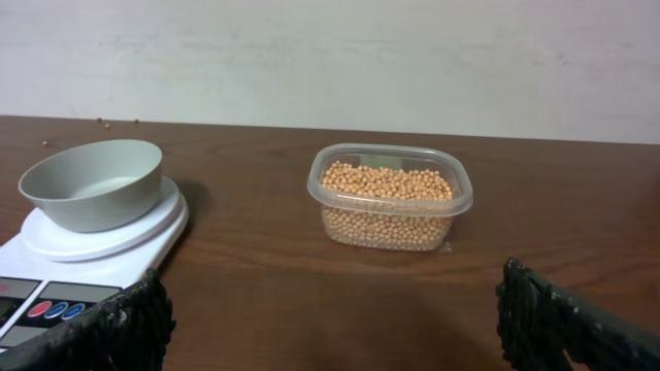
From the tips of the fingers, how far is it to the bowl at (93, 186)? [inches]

14.7 in

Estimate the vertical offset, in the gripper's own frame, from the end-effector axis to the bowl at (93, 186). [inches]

3.2 in down

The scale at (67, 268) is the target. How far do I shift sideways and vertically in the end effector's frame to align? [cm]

23.0 cm to the left, 11.8 cm down

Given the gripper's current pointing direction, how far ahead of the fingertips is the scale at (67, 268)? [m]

0.162 m

